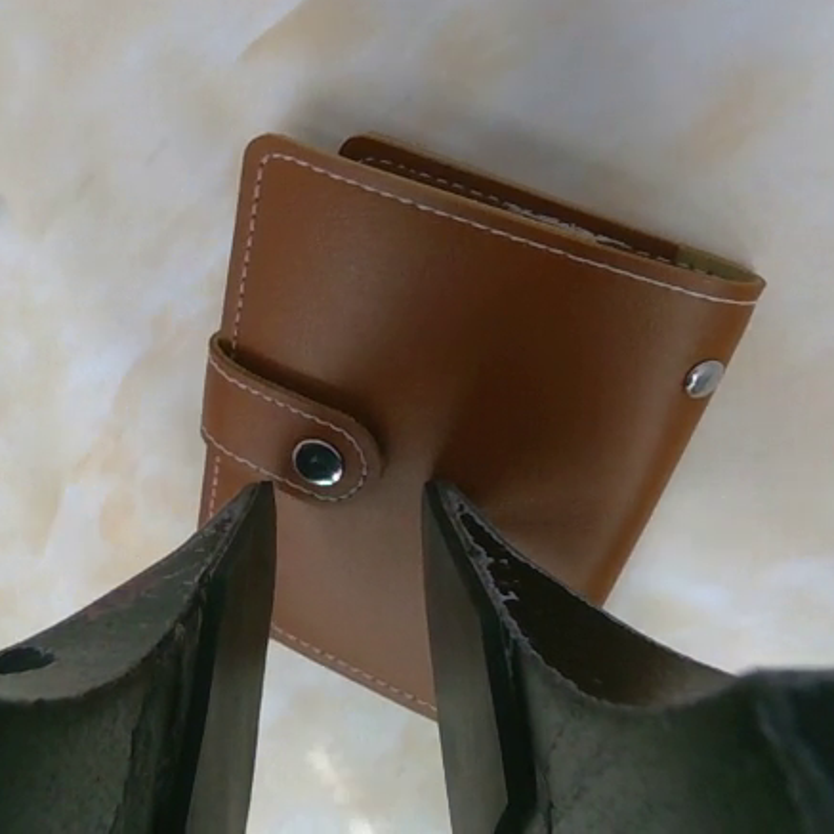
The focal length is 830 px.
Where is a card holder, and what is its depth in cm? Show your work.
Pixel: (474, 338)
Edges: (208, 356), (649, 513)
Size in pixels = sqrt((649 - 208)^2 + (513 - 356)^2) = 468 px
Actual size: about 8.1 cm
Depth = focal length * actual size / size in pixels = 830 * 8.1 / 468 = 14.4 cm
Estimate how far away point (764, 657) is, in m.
0.152
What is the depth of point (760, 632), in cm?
15.0
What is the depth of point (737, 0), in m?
0.113
